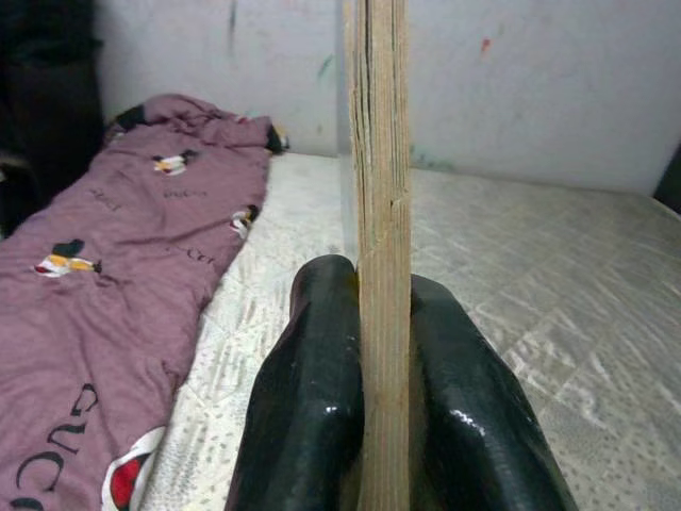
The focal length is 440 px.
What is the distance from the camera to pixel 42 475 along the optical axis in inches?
17.21

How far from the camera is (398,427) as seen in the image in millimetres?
69

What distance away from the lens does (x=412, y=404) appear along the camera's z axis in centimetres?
6.6

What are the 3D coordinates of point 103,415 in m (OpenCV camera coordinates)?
(-0.275, 0.188, 0.500)

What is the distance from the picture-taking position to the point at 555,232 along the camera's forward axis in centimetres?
114.9

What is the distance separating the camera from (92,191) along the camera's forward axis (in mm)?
957

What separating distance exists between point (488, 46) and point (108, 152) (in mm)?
1115

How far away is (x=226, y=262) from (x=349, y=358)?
0.797 meters

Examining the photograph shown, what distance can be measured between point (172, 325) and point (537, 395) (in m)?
0.555

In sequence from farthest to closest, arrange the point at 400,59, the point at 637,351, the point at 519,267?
the point at 519,267 > the point at 637,351 > the point at 400,59

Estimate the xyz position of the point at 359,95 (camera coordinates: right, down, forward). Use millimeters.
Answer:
(3, -28, 78)

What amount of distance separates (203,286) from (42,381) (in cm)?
26.0

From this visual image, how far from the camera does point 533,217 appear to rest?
1212mm

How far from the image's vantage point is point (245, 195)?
1.025 m

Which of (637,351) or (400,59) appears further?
(637,351)

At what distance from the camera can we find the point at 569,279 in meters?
0.949

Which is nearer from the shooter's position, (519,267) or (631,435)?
(631,435)

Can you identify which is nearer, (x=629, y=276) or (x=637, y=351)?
(x=637, y=351)

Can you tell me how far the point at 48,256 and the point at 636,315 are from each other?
111.8cm

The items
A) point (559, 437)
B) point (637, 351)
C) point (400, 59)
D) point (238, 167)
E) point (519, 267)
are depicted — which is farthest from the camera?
point (238, 167)

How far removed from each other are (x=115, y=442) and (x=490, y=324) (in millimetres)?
603

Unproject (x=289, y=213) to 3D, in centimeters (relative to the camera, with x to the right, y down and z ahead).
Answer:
(-12.5, -9.6, 104.9)

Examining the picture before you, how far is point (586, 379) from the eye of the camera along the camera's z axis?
69.0 cm
